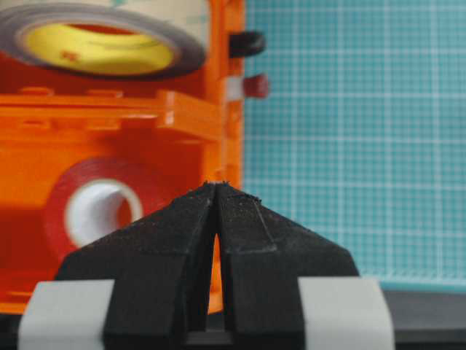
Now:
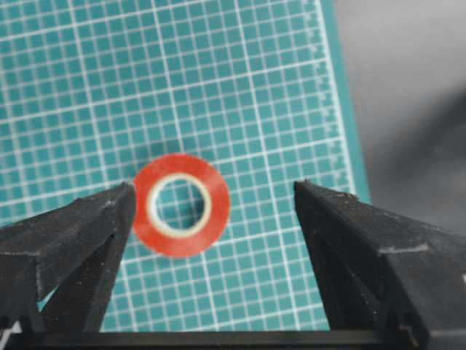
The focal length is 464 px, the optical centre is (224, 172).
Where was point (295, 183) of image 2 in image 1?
moved
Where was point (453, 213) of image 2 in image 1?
out of view
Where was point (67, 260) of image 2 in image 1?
on the gripper
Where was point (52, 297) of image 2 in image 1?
on the gripper
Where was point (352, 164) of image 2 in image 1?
out of view
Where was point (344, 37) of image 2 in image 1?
out of view
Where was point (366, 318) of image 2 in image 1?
on the gripper
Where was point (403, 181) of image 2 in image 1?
out of view
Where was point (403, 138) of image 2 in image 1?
out of view
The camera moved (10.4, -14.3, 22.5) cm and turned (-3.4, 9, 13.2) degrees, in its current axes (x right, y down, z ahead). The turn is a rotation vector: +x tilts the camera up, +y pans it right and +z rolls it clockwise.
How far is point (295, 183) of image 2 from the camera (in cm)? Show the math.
Same point in image 1: it moved, so can't triangulate
Depth ≈ 16.2 cm
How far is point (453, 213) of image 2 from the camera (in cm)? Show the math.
Same point in image 1: out of view, so can't triangulate
Depth ≈ 28.8 cm
